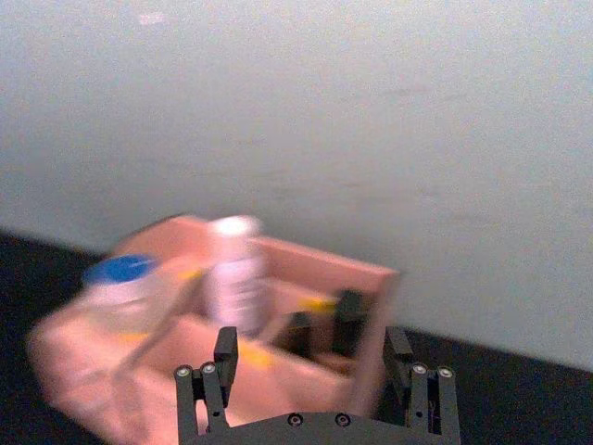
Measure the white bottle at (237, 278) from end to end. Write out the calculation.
Actual size ≈ 9.9 cm
Edges: (237, 216), (237, 330)
Size in pixels = 330 − 216 = 114 px
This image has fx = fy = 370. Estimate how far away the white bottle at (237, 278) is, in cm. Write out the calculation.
Depth = focal length × actual size ÷ size in pixels = 370 × 9.9 ÷ 114 = 32.1 cm
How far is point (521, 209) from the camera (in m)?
0.371
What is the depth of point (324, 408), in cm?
27.3
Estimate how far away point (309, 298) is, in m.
0.322
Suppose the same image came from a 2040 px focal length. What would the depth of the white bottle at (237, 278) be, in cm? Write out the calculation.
Depth = focal length × actual size ÷ size in pixels = 2040 × 9.9 ÷ 114 = 177.2 cm
